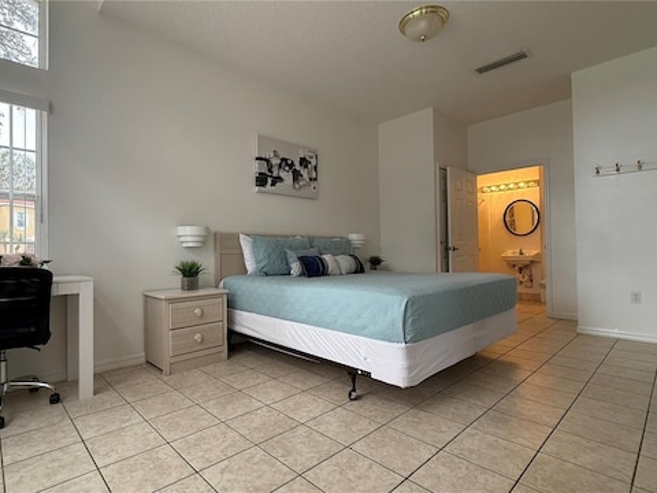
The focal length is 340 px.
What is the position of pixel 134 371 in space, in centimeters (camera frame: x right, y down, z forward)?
(-164, 106, 272)

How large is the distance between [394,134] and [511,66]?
1811mm

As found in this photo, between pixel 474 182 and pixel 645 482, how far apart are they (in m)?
4.86

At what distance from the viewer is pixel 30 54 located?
2.42 meters

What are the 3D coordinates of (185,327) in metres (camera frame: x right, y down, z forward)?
(-1.21, 0.68, 2.75)

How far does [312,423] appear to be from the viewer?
1990 mm

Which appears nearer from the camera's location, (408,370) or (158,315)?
(408,370)

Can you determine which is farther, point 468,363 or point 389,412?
point 468,363

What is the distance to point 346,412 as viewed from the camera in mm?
2155

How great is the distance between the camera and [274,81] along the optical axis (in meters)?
4.09

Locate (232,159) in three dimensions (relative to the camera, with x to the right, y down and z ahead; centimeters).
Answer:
(-109, -96, 371)

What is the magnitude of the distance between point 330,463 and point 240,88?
371cm

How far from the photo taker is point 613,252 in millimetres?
4188

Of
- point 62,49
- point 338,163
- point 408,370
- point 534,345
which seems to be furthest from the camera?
point 338,163

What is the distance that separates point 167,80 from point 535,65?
3.95 meters

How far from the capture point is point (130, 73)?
292cm

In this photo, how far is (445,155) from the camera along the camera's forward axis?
17.7 ft

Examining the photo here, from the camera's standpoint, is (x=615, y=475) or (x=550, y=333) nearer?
(x=615, y=475)

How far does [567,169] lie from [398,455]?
5014 mm

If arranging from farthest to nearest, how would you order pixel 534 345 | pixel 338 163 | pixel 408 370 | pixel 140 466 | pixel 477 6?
pixel 338 163 > pixel 534 345 > pixel 477 6 > pixel 408 370 > pixel 140 466

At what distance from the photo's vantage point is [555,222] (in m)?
5.31

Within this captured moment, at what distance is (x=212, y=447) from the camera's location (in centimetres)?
168

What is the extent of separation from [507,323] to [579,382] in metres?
0.62
